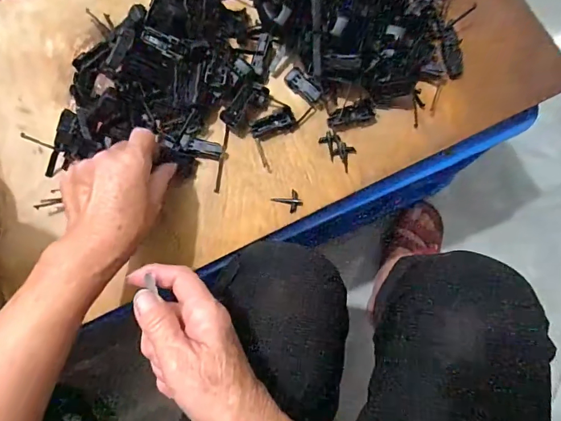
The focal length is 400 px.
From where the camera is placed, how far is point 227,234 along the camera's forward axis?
0.416 metres

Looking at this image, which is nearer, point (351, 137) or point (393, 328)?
point (393, 328)

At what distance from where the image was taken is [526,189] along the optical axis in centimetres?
71.3

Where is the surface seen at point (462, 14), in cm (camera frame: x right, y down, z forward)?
(19.6, -21.2, 43.0)

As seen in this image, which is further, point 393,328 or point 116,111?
point 116,111

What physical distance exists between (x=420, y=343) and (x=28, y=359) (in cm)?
29.0

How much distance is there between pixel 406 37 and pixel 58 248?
37.7 centimetres

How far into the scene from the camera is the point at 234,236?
0.416m

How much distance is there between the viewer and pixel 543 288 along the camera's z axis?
0.709 m

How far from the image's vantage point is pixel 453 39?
1.399 ft

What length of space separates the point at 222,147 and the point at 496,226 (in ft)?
1.854

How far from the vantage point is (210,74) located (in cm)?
40.4

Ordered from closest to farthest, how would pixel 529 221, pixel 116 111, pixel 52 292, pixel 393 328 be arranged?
pixel 52 292 < pixel 393 328 < pixel 116 111 < pixel 529 221

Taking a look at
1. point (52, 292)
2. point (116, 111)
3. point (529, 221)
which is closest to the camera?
point (52, 292)

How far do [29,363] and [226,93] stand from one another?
0.292 meters

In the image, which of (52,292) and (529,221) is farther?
(529,221)

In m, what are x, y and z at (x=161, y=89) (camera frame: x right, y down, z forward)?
(-0.124, -0.125, 0.413)

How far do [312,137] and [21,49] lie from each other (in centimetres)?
35.4

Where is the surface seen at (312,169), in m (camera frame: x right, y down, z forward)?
(0.033, -0.044, 0.422)

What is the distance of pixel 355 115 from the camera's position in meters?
0.422

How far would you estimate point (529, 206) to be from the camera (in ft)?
2.395

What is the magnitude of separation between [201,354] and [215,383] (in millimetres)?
20

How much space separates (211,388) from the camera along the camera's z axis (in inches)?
9.56
